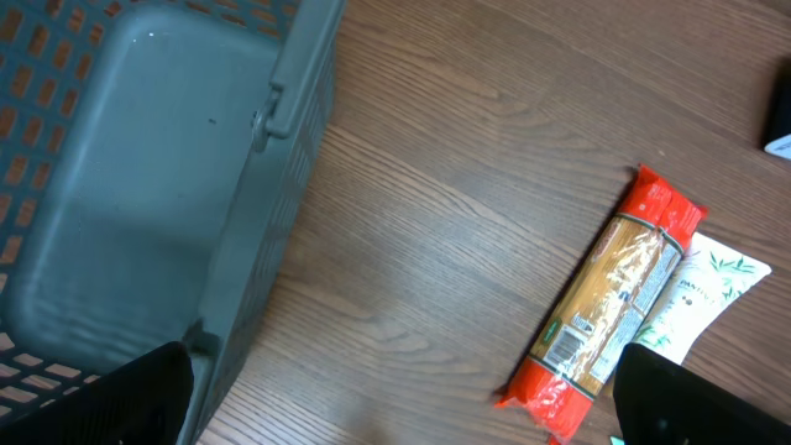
What lateral offset separates the grey basket at column 166, row 94 from the gripper's fingertips? (in inches) Tell me briefly.
=> Looks like 9.5in to the left.
From the tips of the fingers, how far forward along the approach axis is the grey basket at column 166, row 94? (in inches) Tell me briefly.
=> 14.2in forward.
Which direction along the image's vertical axis must the gripper shift to point at the grey basket at column 166, row 94? Answer in a sentence.
=> That's a move up.
